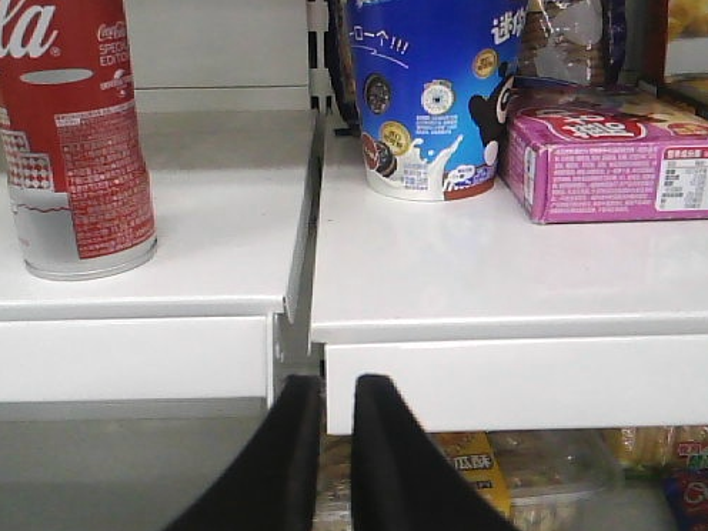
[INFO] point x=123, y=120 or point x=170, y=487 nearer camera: Point x=123, y=120.
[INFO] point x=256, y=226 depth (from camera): 13 inches.
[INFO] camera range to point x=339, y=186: 15 inches.
